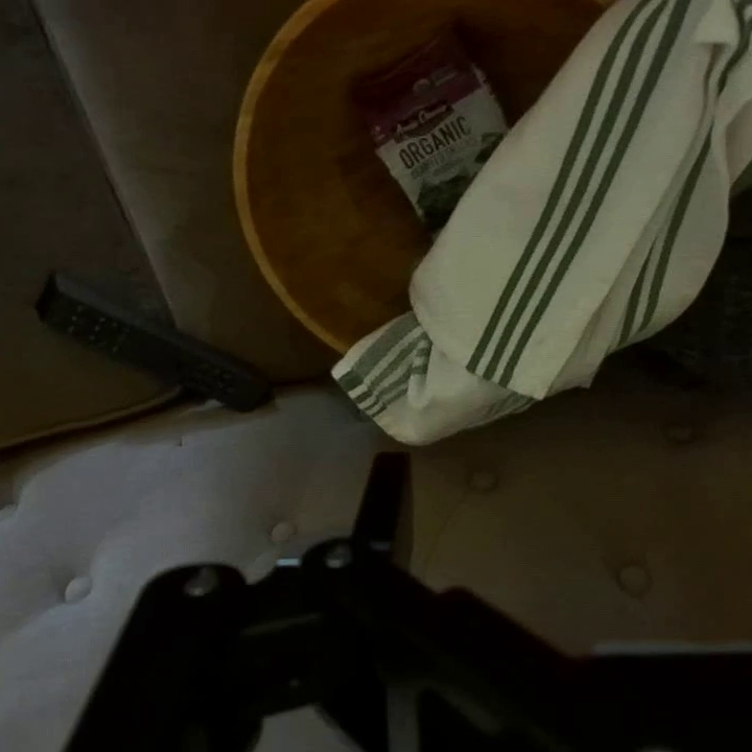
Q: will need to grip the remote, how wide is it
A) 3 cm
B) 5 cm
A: B
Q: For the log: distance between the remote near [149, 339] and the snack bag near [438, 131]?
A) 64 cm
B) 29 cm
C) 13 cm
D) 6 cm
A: B
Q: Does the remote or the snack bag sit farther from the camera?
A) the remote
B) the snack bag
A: A
